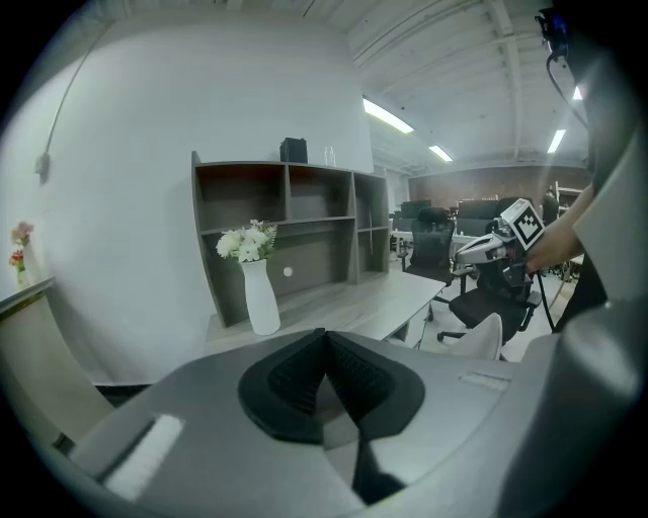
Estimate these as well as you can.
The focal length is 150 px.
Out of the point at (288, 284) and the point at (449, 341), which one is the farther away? The point at (449, 341), by depth.
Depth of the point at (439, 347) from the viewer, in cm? Close to 101.0 cm.
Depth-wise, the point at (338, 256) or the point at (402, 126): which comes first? The point at (338, 256).
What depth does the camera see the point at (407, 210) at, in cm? Roughly 277.7 cm.
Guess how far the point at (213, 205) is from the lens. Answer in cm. Estimated at 49.9 cm.
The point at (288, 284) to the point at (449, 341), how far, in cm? Close to 147.5 cm.
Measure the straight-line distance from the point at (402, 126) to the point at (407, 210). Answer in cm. I'd say 155.4 cm.
